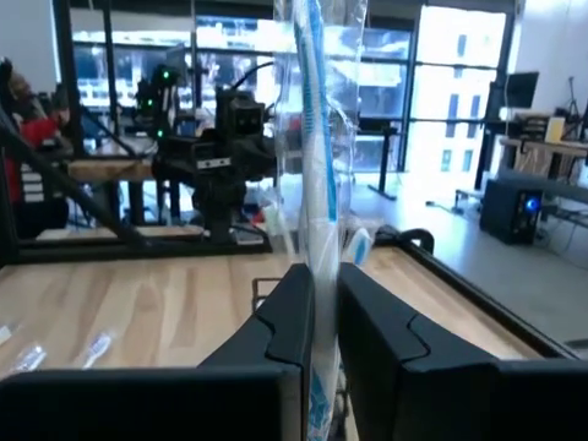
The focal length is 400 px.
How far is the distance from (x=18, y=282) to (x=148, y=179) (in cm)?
106.8

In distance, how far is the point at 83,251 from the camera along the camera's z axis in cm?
69.8

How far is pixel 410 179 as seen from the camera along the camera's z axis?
16.333 ft

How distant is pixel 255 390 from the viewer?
0.034 metres

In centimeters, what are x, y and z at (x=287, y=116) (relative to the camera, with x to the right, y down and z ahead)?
(-0.2, -2.9, 11.3)

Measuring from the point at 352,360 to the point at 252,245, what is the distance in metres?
0.670

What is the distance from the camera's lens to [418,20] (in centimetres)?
457.5

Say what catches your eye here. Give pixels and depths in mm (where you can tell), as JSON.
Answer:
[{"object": "wrapped toothbrush", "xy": [314, 159], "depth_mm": 104}, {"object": "caddy", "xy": [265, 290]}]

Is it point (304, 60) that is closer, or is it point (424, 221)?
point (304, 60)

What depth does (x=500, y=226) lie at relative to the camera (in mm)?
3214

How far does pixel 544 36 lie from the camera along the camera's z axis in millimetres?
4534

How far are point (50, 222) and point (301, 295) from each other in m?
1.917

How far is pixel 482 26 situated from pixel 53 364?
550.6 cm

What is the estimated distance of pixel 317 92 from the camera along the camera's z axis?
10.7 cm

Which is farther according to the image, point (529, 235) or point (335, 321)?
point (529, 235)

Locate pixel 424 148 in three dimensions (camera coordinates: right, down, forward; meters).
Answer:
(1.643, -0.903, 5.022)

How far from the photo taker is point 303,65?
108 millimetres

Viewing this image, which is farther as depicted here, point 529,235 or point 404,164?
point 404,164
